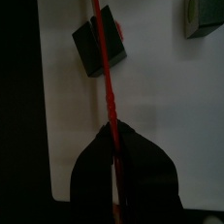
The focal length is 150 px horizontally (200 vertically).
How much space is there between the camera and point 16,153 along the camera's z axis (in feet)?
0.692

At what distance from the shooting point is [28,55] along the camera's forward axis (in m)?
0.190

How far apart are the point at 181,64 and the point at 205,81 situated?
29 mm

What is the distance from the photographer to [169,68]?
0.559ft

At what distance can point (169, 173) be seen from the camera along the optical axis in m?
0.073

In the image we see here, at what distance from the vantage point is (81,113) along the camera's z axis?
192mm

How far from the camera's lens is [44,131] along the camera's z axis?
202 millimetres

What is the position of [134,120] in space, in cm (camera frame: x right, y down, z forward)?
(2.6, 0.8, 18.1)

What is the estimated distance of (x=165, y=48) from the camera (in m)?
0.169

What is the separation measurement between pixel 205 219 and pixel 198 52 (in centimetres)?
14.6

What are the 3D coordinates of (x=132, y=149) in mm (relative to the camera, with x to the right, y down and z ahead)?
(12, 17, 89)

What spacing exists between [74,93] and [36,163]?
9.2 centimetres

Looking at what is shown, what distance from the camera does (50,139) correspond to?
0.201m

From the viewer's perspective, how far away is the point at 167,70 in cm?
17.1

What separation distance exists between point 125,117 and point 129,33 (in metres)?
0.073

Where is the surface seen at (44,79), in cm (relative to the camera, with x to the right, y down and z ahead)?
(-8.5, -3.1, 19.1)

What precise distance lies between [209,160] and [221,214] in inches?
2.01
